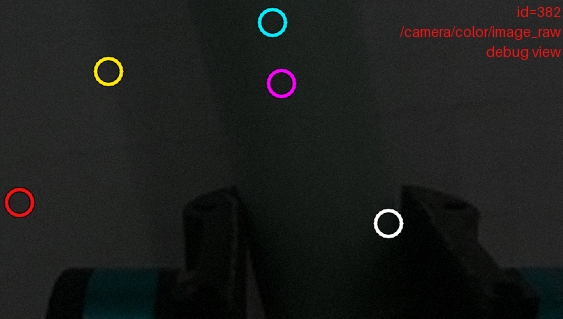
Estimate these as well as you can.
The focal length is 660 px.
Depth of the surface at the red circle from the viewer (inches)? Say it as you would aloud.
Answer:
Four inches
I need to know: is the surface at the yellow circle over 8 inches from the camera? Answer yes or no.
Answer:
No
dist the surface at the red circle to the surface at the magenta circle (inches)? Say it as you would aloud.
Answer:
Two inches
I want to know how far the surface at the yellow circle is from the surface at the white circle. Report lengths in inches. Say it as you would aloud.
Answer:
Two inches
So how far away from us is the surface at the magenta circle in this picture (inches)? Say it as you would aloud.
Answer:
Three inches
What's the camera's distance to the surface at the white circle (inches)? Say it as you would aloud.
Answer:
Three inches
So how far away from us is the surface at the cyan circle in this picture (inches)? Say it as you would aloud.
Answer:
Three inches
